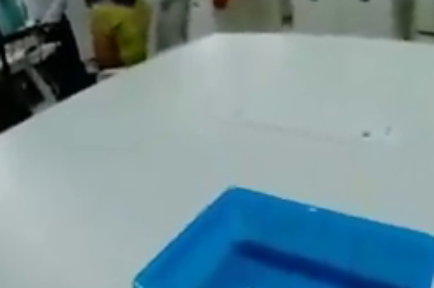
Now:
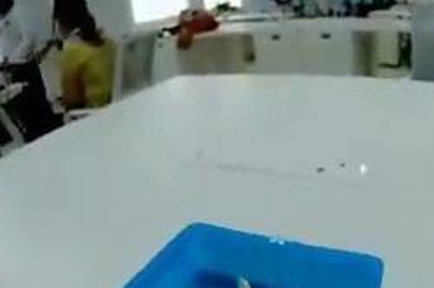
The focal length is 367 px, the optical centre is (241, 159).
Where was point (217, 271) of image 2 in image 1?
[258, 242]
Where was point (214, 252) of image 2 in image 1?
[254, 220]
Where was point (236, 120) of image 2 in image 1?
[276, 80]
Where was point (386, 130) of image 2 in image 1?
[431, 98]
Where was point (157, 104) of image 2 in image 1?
[192, 63]
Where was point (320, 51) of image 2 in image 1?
[359, 14]
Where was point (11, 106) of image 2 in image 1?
[43, 66]
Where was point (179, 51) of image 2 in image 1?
[215, 10]
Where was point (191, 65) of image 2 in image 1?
[228, 24]
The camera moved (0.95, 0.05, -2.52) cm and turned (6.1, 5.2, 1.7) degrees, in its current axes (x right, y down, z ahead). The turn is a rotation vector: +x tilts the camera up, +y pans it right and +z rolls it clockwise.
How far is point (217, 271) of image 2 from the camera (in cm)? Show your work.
Same point in image 1: (258, 242)
Lens distortion: too large to triangulate
Depth by eye ~ 31.4 cm
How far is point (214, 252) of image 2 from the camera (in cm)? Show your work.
Same point in image 1: (254, 220)
Lens distortion: small
Corrected for the turn = (254, 220) rotated by (-6.1, -5.2, -1.7) degrees = (223, 261)
Parallax in x = 223 - 214 = 9 px, too small to triangulate
Depth by eye ~ 31.0 cm
